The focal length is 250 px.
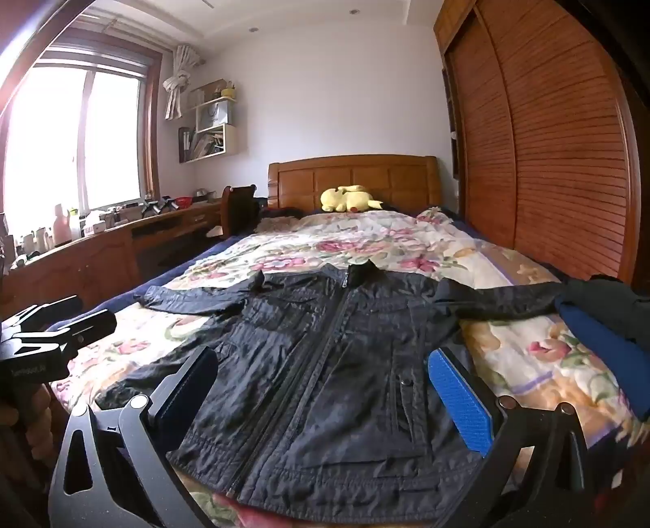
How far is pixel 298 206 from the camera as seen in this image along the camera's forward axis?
2083mm

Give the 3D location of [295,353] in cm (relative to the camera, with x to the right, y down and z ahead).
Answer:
(-3.3, 10.7, 34.7)

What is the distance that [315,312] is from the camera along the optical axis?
46.9cm

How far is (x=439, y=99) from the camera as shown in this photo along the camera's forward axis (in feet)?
5.398

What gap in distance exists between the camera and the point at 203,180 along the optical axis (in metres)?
2.271

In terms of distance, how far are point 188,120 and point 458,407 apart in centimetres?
278.3

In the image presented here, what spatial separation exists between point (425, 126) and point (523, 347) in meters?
2.064

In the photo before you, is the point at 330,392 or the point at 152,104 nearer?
the point at 330,392

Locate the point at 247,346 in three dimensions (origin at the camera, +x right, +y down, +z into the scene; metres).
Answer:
(-0.111, 0.108, 0.379)

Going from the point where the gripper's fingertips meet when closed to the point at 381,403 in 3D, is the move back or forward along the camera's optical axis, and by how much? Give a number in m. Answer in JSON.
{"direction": "forward", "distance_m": 0.114}

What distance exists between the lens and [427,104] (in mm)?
1692

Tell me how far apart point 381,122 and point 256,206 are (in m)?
1.251

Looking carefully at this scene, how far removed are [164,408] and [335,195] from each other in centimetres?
190.2

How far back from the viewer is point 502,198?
90.6 centimetres

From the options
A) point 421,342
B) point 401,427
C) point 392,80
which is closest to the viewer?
point 401,427

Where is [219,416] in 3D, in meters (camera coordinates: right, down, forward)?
(-0.108, 0.151, 0.236)

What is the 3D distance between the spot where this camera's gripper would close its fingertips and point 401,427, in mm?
155

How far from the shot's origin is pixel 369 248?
40.89 inches

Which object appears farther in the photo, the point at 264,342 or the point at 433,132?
the point at 433,132

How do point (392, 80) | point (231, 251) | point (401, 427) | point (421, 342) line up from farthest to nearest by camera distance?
point (392, 80) > point (231, 251) > point (421, 342) > point (401, 427)

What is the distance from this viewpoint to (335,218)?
174.9cm

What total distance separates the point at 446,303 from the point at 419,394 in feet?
0.770

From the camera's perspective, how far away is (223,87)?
185.0cm

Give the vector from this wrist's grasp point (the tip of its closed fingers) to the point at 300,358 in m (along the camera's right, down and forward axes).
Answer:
(-0.027, 0.073, 0.206)

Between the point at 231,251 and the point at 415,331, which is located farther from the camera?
the point at 231,251

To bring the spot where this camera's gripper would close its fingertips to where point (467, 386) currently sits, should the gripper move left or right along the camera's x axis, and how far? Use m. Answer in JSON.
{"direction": "right", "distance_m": 0.054}

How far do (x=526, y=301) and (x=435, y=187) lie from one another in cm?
172.1
